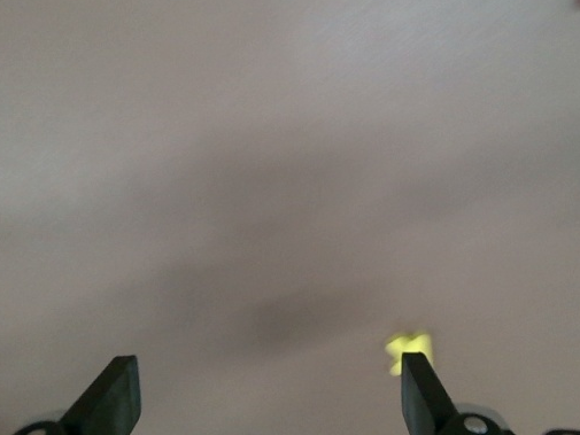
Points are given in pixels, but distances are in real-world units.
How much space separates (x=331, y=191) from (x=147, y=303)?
0.14 metres

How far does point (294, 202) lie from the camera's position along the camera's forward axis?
27.2 centimetres

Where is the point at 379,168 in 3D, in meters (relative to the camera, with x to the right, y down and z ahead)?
(0.053, -0.030, 0.263)

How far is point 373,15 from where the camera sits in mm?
240

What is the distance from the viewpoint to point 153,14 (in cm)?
24.9

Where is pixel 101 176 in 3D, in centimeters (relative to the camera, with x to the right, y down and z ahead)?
(-11.7, -2.6, 27.8)

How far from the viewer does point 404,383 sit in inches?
5.75

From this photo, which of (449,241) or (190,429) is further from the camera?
(190,429)

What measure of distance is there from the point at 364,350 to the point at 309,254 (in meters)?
0.08

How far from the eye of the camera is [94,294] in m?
0.30

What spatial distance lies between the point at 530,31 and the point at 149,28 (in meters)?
0.21

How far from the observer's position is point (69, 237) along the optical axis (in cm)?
29.1

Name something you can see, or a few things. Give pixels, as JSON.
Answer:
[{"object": "yellow letter", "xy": [408, 346]}]

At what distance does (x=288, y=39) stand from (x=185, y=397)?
0.25 metres

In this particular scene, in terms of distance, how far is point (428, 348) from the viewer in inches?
11.45

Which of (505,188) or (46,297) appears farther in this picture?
(46,297)

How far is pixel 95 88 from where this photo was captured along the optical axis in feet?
0.86

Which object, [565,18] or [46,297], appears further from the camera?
[46,297]
